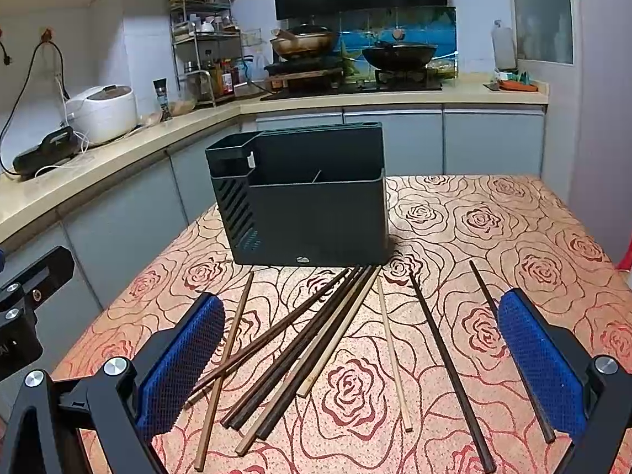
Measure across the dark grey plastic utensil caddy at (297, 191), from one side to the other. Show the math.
True size ≈ 16.8 cm
Opposite edges: (292, 129), (303, 264)
Size in the image = √((303 - 292)² + (264 - 129)²) = 135 px
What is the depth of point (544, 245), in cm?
41.4
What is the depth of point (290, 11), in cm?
148.7
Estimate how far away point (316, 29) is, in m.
1.345
